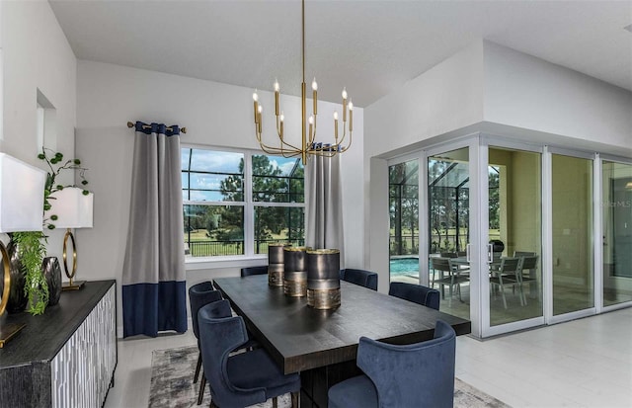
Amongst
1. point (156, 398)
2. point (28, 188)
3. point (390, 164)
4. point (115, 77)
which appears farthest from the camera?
point (390, 164)

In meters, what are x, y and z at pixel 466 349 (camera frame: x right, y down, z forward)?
(1.51, 1.45, 3.43)

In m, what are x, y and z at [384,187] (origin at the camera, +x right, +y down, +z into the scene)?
(1.03, -0.25, 5.14)

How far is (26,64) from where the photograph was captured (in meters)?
2.29

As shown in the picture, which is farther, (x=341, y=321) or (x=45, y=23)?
(x=45, y=23)

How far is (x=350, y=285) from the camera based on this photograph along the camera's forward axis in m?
2.96

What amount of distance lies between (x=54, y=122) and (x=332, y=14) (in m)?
2.61

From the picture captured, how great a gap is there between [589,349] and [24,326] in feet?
15.0

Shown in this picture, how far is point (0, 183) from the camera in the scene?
1.16m

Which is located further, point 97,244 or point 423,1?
point 97,244

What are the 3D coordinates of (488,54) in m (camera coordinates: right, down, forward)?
(1.64, -1.42, 3.25)

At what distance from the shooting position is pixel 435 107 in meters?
3.76

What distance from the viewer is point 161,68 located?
3998mm

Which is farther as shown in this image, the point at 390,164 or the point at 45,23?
the point at 390,164

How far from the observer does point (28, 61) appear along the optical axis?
7.65 feet

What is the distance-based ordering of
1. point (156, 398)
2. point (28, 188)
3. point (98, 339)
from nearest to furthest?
point (28, 188) < point (98, 339) < point (156, 398)

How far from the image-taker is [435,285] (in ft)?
14.0

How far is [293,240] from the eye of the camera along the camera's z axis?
5.11 metres

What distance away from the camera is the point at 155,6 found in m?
2.79

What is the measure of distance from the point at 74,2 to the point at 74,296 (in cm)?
232

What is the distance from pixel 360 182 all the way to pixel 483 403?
340 centimetres

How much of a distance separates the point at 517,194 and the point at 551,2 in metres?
2.07

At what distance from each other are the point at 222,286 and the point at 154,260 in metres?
1.43
